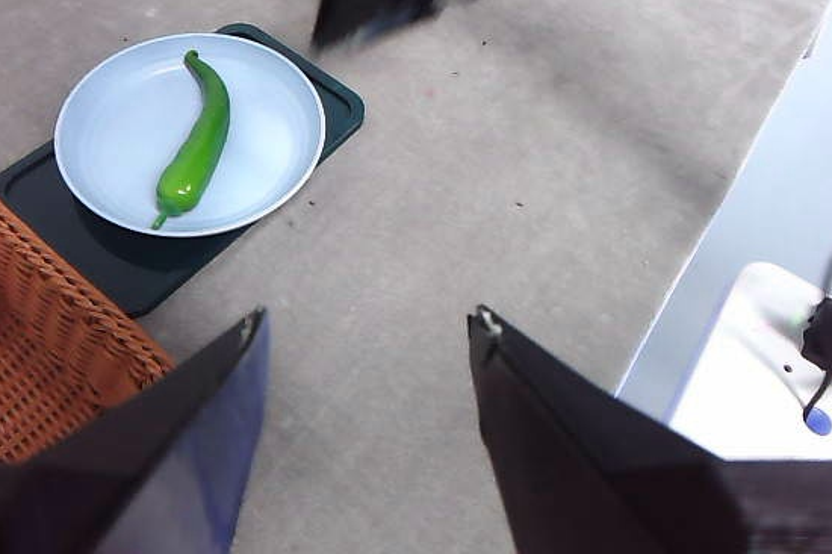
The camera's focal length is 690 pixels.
60 cm forward along the gripper axis — would that still leave it short of the green pepper? Return a boolean.
False
Where is the green pepper left-right relative to the gripper fingers, and how far? Use cm. Reply in plain English.
Lining my fingers up with the green pepper takes a sideways move of 13.5 cm to the left.
